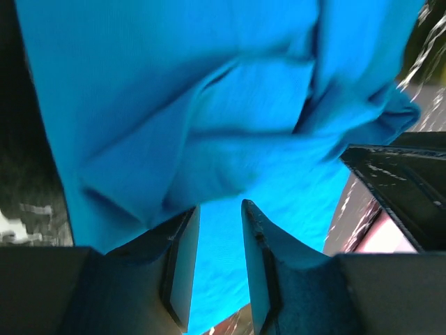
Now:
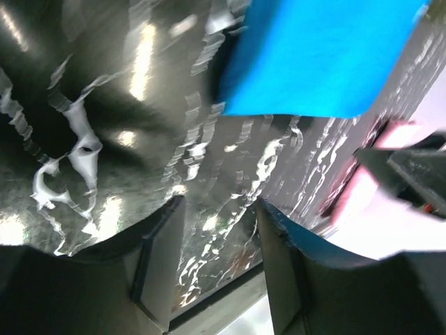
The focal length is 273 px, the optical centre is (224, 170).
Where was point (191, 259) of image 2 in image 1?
out of view
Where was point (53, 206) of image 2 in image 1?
out of view
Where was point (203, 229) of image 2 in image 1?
out of view
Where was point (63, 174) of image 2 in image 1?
out of view
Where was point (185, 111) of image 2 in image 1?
out of view
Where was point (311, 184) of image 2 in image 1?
hidden
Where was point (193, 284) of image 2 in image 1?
out of view
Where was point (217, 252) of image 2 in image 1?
out of view
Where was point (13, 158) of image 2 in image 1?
out of view
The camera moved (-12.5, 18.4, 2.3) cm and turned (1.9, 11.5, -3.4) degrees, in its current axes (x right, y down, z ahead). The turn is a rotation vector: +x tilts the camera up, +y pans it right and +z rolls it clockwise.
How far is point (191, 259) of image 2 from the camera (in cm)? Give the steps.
In image 1: out of view, so can't triangulate
Estimated depth ≈ 24.3 cm
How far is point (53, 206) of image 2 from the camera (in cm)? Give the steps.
In image 1: out of view, so can't triangulate
Estimated depth ≈ 11.9 cm
